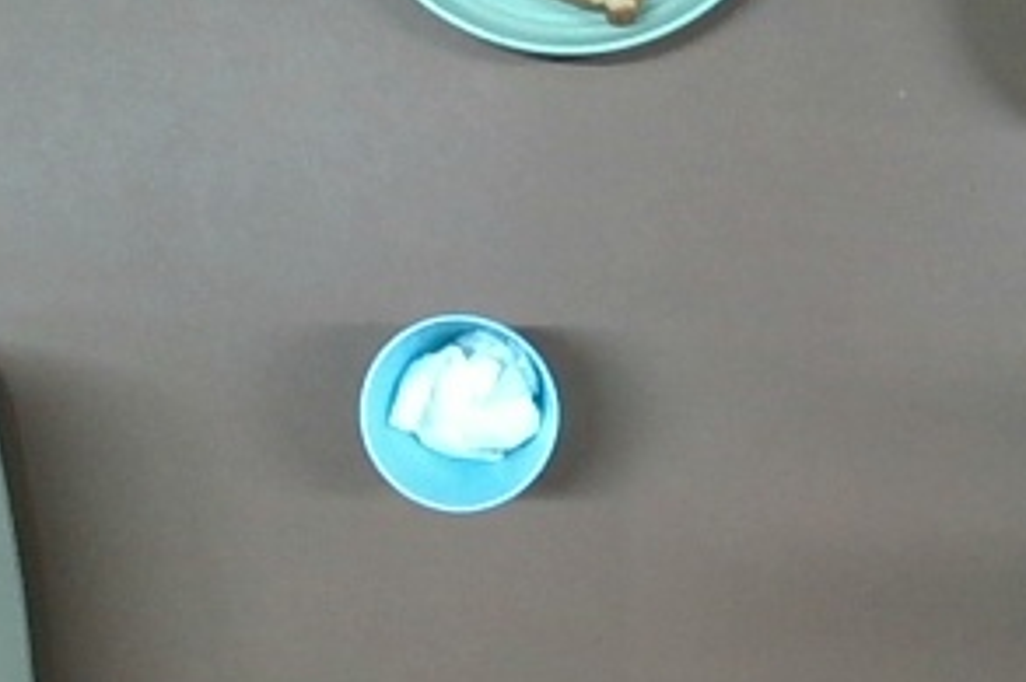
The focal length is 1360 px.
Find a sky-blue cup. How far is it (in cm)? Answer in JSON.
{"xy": [449, 484], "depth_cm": 55.9}
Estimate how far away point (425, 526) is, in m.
0.611
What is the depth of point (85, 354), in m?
0.604
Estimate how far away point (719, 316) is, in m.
0.598
